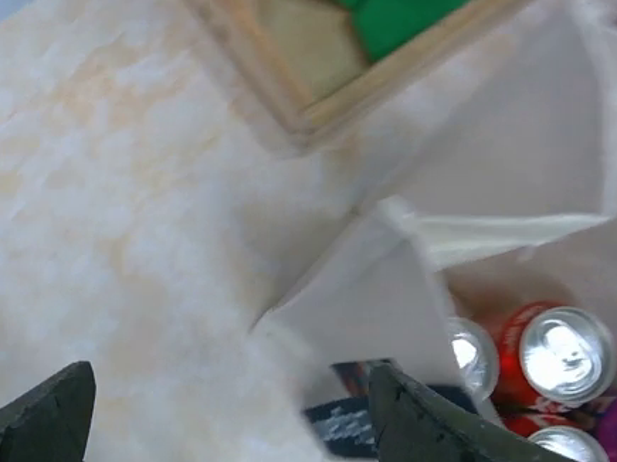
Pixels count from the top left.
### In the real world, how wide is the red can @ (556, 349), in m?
Approximately 0.066 m.

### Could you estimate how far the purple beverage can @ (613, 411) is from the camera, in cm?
It's 31.3 cm away.

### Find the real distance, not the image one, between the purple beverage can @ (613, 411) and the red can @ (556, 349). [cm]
They're about 5.3 cm apart.

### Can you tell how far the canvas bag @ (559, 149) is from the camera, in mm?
Roughly 190 mm from the viewpoint.

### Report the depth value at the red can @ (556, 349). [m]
The camera is 0.305 m from the red can @ (556, 349).

